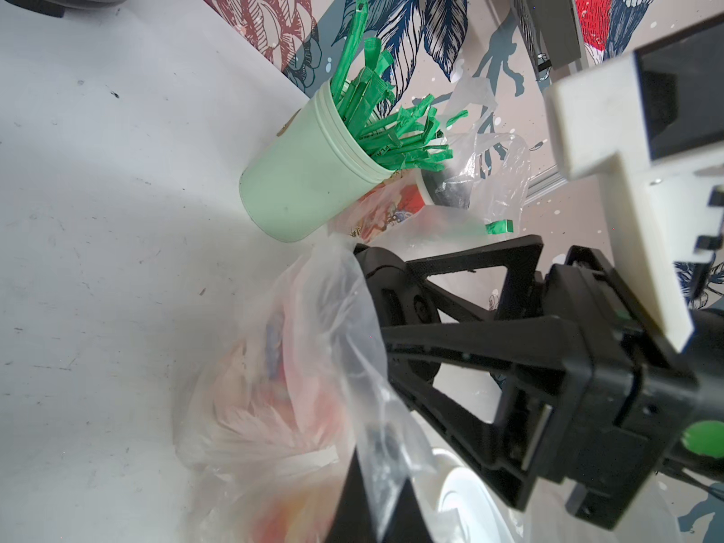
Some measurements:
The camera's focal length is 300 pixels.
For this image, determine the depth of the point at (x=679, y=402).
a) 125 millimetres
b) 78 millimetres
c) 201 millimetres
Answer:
b)
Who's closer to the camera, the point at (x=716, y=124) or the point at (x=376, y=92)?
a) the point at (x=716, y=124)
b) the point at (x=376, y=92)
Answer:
a)
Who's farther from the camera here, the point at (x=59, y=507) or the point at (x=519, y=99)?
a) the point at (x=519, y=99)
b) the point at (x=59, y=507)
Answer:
a)
